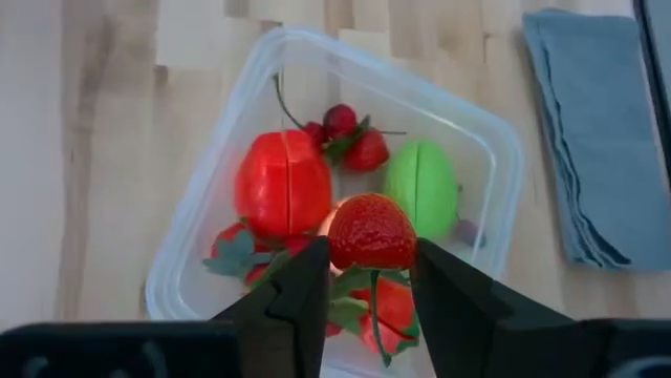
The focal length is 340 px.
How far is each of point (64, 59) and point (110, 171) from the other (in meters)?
0.081

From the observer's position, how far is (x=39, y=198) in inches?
7.91

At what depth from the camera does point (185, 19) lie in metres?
0.241

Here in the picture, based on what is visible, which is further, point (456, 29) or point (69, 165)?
point (456, 29)

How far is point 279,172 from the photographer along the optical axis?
17.9 centimetres

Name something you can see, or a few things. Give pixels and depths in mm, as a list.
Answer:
- tub (493, 142): 213 mm
- red strawberry (371, 231): 95 mm

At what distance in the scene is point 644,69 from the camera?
1.083 feet

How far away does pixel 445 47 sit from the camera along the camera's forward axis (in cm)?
28.9

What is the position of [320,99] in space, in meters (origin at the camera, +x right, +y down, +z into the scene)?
(-0.014, -0.069, 0.254)

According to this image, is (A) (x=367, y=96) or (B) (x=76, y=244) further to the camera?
(A) (x=367, y=96)

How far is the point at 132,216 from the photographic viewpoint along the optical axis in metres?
0.211

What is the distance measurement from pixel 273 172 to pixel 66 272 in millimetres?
140

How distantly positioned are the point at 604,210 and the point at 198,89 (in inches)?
13.01

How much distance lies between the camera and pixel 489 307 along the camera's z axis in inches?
2.47

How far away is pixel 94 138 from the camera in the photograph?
21.4 cm

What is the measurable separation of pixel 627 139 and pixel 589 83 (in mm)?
61

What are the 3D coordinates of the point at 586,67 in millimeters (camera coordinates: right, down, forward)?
(226, -113, 305)

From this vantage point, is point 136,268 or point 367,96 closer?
point 136,268
